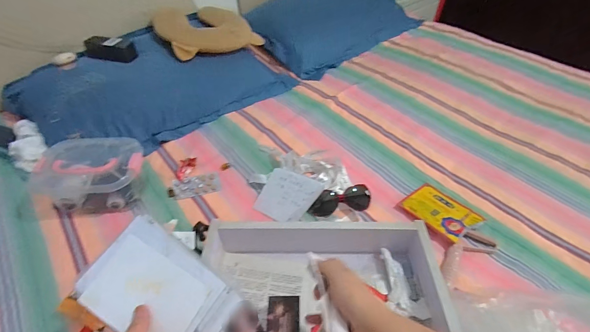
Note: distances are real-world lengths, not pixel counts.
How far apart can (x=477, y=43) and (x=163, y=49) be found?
50.63 inches

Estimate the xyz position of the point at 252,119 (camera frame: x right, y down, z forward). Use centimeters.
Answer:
(-12.3, -13.5, 89.5)

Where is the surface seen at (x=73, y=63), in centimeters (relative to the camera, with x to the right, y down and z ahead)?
(-61.5, -28.6, 85.5)

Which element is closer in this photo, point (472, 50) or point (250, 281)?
point (250, 281)

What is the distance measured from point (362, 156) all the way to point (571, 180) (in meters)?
0.493

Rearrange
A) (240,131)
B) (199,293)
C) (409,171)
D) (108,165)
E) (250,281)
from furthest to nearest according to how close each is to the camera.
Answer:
(240,131), (409,171), (108,165), (250,281), (199,293)

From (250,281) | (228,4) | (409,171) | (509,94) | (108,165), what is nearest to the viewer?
(250,281)

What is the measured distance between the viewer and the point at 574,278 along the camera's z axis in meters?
0.544

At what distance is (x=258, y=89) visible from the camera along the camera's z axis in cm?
100.8

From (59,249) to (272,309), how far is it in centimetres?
43.6

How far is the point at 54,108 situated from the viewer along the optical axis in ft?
2.606

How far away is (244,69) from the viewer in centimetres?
102.3

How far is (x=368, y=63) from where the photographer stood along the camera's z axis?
1168 millimetres

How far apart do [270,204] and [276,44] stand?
2.270 feet

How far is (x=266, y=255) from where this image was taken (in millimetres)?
596

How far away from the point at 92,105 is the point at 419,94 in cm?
95.8

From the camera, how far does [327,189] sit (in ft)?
2.300

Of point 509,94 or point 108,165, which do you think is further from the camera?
point 509,94

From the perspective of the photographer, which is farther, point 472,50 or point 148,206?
point 472,50

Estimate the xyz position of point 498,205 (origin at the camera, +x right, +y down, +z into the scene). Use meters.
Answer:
(0.445, 0.086, 0.672)

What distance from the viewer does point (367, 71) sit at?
1137 mm

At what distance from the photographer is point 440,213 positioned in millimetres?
644

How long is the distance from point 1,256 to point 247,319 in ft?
1.684
